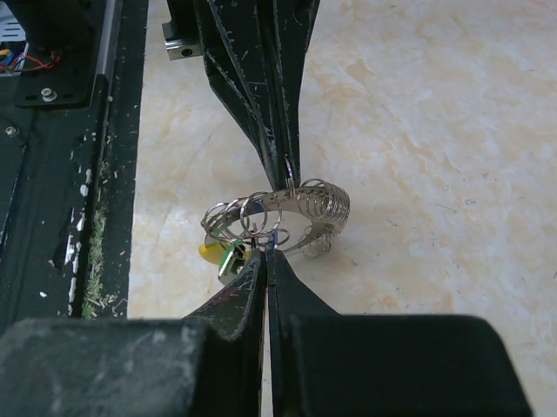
### What distance separates the spot at [369, 278] from the spot at [234, 142]?
1: 181 mm
2: 92 mm
3: 129 mm
4: 65 mm
1: 181 mm

### Work out whether the spot at [427, 310] or the spot at [545, 176] is the more distant one.
1: the spot at [545, 176]
2: the spot at [427, 310]
1: the spot at [545, 176]

### Can you tell how far the spot at [369, 278] is from the camera?
1: 540 mm
2: 1960 mm
3: 1029 mm
4: 284 mm
4: 284 mm

### Check whether the distance from the camera to the spot at [391, 265] exceeds 540 mm.
1: Yes
2: No
2: No

### What's the length of the vector from the spot at [391, 265] to the spot at [395, 90]?
1: 204 mm
2: 129 mm
1: 204 mm

